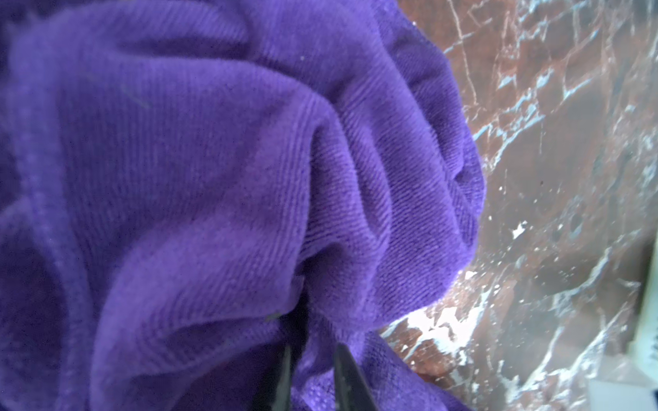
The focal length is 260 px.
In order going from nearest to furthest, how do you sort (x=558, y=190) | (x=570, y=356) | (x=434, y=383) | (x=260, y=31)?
(x=260, y=31) → (x=434, y=383) → (x=558, y=190) → (x=570, y=356)

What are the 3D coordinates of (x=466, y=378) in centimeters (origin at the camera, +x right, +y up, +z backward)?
(9.7, -11.6, -18.8)

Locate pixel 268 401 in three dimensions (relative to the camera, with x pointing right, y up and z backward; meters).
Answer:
(-0.016, -0.048, -0.065)

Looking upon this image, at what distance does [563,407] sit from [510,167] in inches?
9.99

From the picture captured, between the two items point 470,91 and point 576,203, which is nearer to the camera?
point 470,91

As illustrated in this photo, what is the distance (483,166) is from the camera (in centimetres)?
16.3

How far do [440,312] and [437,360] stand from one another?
0.106 ft

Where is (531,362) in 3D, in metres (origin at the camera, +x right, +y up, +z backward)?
(0.168, -0.122, -0.224)

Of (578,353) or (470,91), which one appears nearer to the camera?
(470,91)

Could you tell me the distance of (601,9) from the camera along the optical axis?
188 millimetres

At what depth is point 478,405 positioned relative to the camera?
0.657 feet

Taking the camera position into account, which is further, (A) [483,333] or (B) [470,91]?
(A) [483,333]

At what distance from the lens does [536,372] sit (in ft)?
0.76

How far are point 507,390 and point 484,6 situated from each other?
0.835 ft

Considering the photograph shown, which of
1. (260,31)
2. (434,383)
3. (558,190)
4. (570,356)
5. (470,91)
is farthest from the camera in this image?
(570,356)

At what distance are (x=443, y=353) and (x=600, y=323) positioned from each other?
215mm

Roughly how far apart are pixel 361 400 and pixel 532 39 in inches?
8.00

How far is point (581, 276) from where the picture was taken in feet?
0.78

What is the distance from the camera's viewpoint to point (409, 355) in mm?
159

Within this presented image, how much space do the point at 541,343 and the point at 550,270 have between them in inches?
2.43

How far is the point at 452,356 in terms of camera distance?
0.582 ft

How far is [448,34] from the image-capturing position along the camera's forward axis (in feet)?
0.45

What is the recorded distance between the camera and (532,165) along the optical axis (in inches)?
7.20
